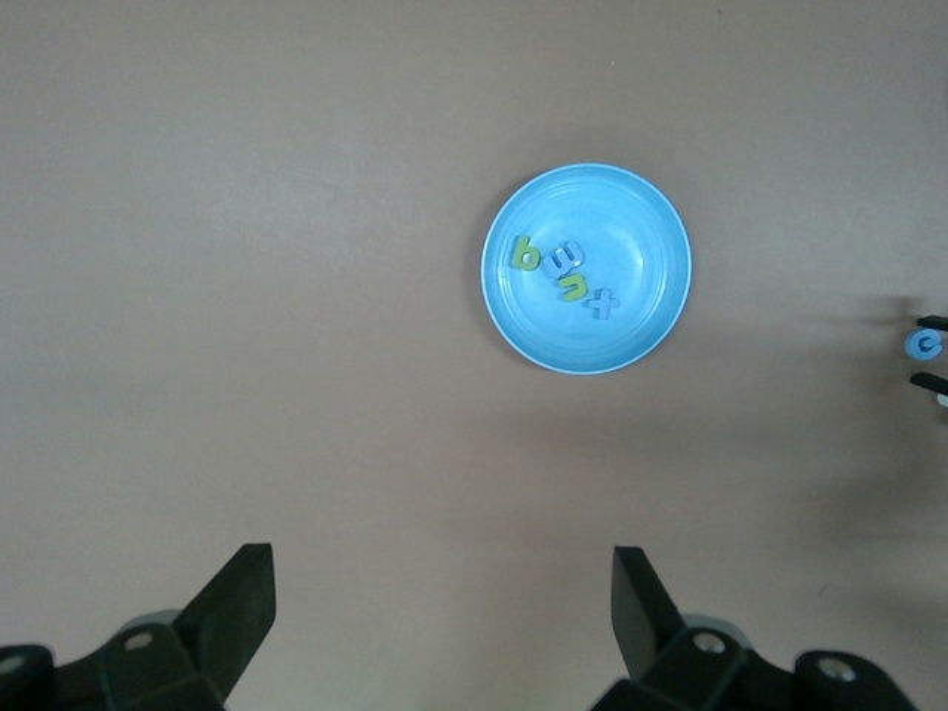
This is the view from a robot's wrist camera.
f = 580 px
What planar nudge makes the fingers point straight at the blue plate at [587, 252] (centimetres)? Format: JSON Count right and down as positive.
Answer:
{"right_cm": 11.6, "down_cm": -13.4}
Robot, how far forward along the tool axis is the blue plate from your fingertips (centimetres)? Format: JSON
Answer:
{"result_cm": 41.2}
